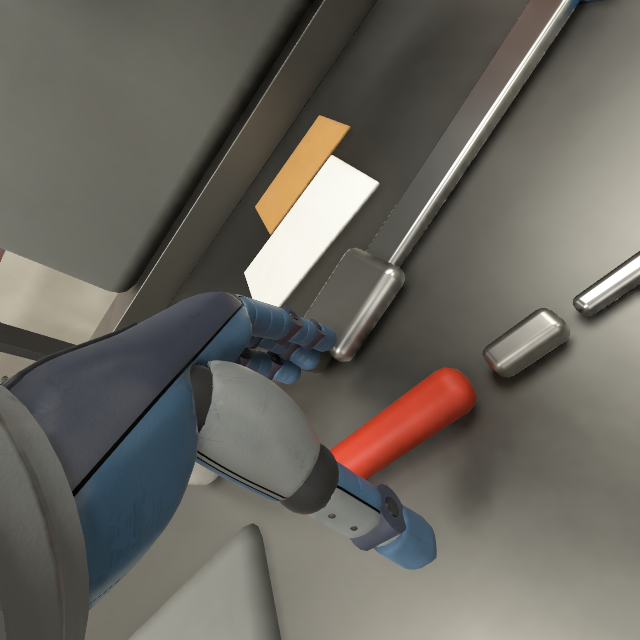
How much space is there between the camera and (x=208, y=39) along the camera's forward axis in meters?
0.39

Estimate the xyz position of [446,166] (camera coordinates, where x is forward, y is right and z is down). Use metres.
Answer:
(0.191, 0.072, -0.087)

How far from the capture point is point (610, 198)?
134 millimetres

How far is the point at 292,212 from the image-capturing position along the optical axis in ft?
1.10

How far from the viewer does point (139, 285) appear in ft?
1.73

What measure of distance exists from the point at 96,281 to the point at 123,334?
0.52 meters

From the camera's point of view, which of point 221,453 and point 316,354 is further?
point 316,354

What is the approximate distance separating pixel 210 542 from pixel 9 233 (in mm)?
467

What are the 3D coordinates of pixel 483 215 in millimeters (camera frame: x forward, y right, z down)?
(174, 85, -54)

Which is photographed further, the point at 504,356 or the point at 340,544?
the point at 340,544

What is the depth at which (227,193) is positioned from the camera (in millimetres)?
474

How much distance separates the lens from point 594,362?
11.7 centimetres

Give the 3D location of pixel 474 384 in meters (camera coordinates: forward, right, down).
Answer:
(0.144, 0.066, 0.028)

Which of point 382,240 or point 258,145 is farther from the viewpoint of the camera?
point 258,145

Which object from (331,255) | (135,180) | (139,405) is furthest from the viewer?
(135,180)

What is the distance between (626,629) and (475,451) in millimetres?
57

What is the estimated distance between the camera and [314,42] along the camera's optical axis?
40.7 cm

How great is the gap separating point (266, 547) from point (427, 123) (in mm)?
295

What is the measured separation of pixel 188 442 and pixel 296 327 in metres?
0.09

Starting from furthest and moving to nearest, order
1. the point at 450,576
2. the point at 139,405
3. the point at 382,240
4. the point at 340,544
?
1. the point at 382,240
2. the point at 340,544
3. the point at 450,576
4. the point at 139,405

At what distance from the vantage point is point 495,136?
0.19 meters

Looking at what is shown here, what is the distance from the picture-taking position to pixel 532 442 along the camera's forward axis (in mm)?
121

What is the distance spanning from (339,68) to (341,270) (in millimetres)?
333
